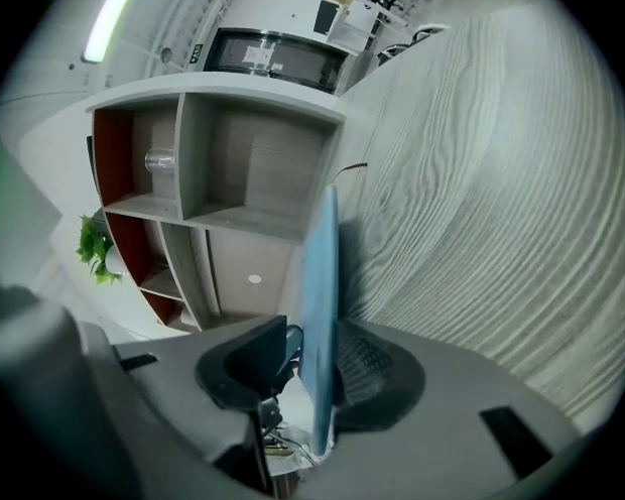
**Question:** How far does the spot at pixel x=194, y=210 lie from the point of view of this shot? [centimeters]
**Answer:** 29.1 centimeters

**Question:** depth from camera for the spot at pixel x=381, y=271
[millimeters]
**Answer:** 96 millimeters

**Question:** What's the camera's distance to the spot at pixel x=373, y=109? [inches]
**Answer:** 4.7 inches

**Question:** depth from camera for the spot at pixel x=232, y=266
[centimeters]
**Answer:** 52.4 centimeters

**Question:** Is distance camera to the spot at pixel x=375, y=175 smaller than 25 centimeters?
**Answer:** yes

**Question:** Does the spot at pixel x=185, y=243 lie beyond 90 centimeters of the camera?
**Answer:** no

